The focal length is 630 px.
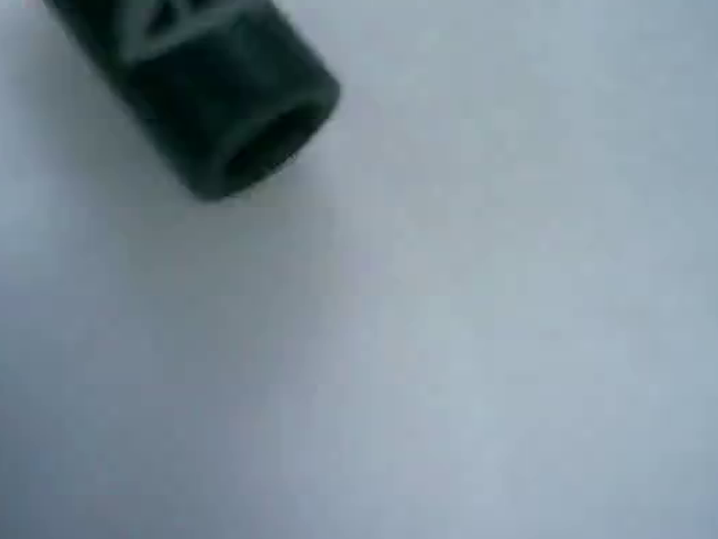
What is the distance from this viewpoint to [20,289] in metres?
0.05

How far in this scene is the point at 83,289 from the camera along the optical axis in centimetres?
4.9

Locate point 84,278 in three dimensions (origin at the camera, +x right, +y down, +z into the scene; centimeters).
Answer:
(-2.2, 0.1, 4.9)

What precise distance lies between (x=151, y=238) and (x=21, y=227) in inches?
0.40

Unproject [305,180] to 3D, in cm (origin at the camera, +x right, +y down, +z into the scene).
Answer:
(-0.4, -0.7, 5.1)

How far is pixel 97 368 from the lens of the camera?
48 mm

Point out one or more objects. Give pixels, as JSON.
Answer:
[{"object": "dark sleeve", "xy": [236, 114]}]

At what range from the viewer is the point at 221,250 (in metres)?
0.05

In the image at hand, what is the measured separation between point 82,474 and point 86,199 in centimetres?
2.1

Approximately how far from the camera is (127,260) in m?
0.05

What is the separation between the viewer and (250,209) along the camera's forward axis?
5.0 cm

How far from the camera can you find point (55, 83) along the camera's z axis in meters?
0.05

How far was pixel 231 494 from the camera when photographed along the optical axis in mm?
46

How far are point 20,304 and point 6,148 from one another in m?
0.01
